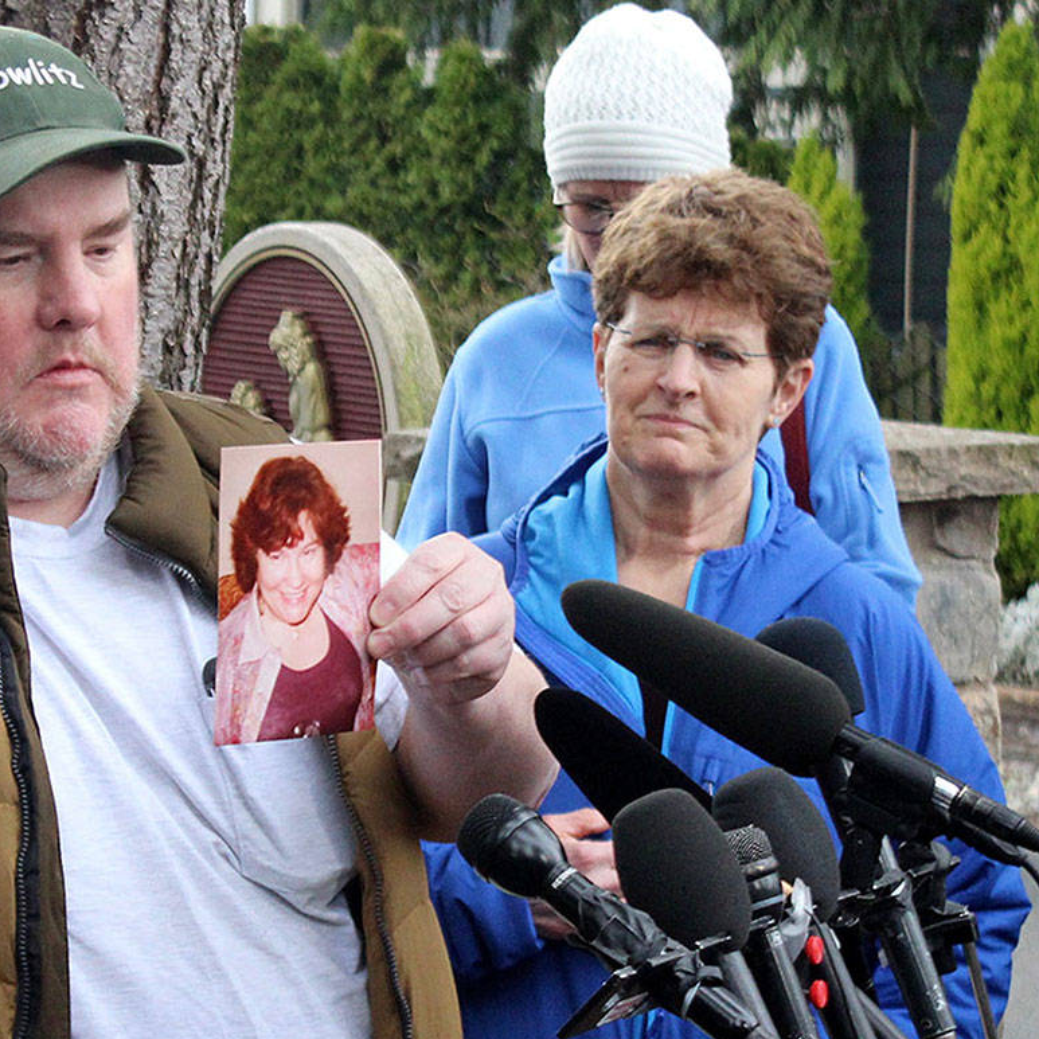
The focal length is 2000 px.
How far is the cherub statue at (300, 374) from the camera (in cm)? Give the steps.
Endpoints: (285, 309), (320, 441)
Physical span: about 37.1 cm
Span in the image = sqrt((320 - 285)^2 + (441 - 309)^2) = 137 px
Distance from the camera = focal length * physical span / span in the image = 2000 * 37.1 / 137 = 541.6 cm
